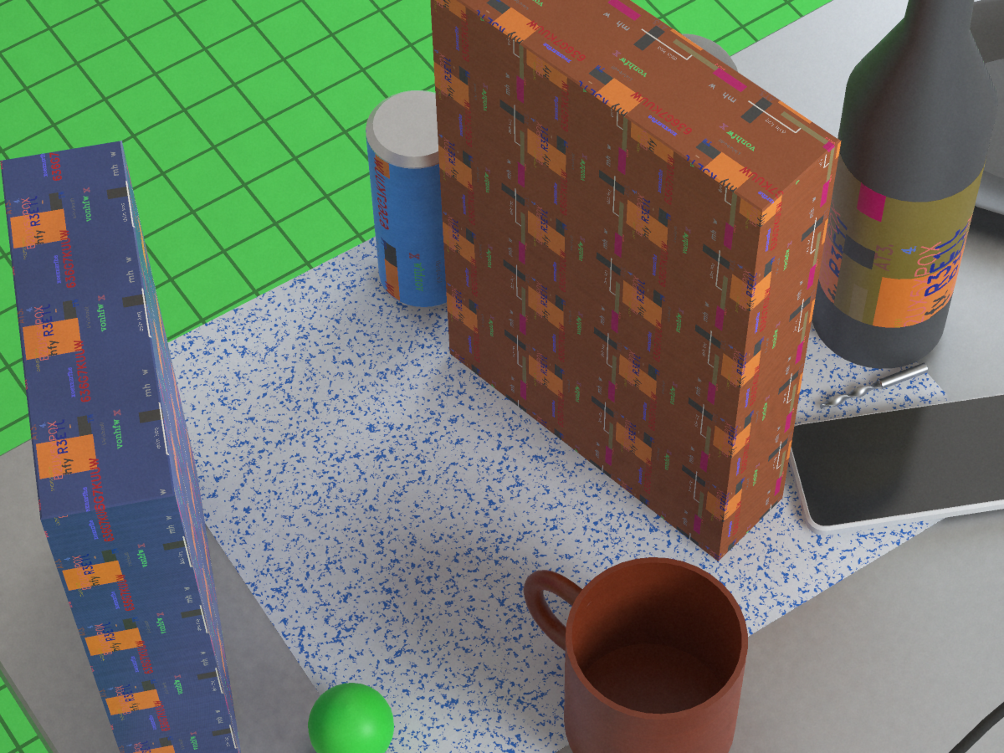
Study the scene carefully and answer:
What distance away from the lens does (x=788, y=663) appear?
4.028ft

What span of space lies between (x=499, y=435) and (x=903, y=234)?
9.69 inches

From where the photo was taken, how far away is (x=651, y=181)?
3.478ft

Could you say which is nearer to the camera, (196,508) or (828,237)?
(196,508)

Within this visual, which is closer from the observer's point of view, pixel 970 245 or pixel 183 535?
pixel 183 535

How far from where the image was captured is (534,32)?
1069mm

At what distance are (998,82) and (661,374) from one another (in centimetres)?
39.0

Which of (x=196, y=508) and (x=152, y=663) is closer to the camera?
(x=152, y=663)

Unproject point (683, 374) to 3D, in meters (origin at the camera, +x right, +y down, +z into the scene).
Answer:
(0.088, -0.001, 1.155)

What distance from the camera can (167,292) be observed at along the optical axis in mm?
2125

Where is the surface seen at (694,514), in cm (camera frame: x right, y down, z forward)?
(10.1, 7.2, 124.4)

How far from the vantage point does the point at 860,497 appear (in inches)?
50.10

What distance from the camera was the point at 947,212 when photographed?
3.992ft

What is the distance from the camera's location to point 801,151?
1.03 m

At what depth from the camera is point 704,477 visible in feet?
3.97

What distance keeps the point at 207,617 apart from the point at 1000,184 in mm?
570

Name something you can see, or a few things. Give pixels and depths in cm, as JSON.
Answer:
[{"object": "mug", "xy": [647, 657], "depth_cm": 122.6}, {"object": "ball", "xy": [350, 720], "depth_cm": 116.7}]

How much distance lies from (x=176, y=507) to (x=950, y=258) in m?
0.48
